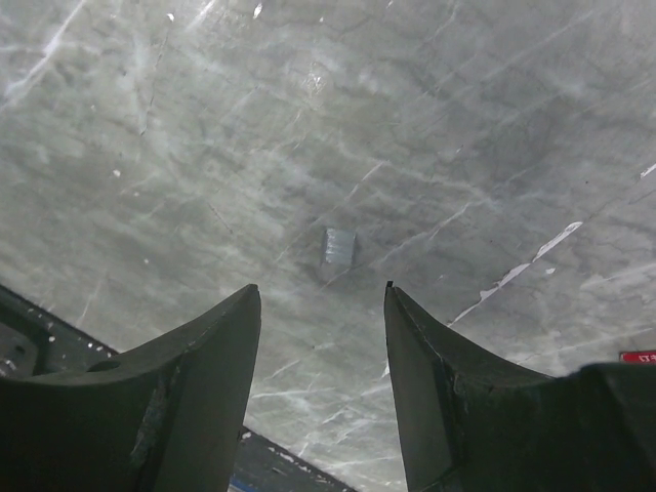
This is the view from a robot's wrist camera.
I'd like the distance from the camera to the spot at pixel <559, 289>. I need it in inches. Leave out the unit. 6
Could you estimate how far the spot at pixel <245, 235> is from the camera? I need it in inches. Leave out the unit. 7
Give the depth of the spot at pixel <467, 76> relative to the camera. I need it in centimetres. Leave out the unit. 12
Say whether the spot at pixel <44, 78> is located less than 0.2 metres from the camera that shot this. Yes
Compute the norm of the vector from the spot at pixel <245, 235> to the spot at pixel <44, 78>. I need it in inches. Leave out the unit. 4
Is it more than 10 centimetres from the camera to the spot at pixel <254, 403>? Yes
